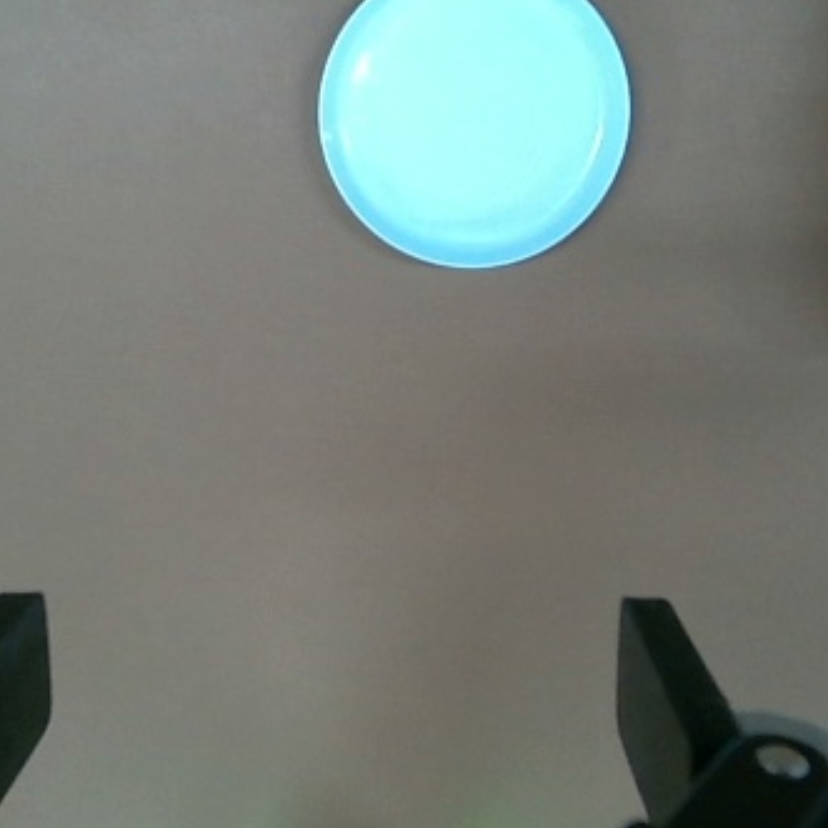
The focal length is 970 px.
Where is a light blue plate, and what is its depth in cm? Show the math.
Position in the image: (476, 88)
Edges: (318, 111), (629, 111)
Apparent size = 629 - 318 = 311 px
Real size: about 18.7 cm
Distance = focal length * real size / apparent size = 970 * 18.7 / 311 = 58.3 cm
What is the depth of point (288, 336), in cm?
62.7
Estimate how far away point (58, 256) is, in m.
0.62
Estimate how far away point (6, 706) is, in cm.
13.5
